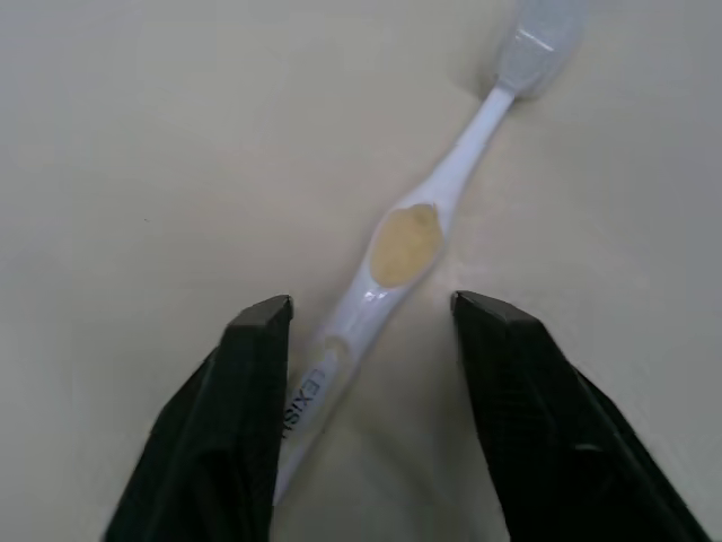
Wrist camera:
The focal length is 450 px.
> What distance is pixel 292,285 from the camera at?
I'd say 11.0 centimeters.
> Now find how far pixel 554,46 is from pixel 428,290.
Best guess: 6.5 centimeters.
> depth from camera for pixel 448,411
I'd say 9.8 centimeters.
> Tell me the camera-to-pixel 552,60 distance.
The camera is 10.7 centimeters from pixel 552,60.
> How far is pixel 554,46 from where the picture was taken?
Looks like 10.5 centimeters.
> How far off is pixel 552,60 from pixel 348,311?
They're about 7.8 centimeters apart.
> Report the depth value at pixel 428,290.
Maybe 10.7 centimeters.
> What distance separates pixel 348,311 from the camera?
Its depth is about 9.8 centimeters.
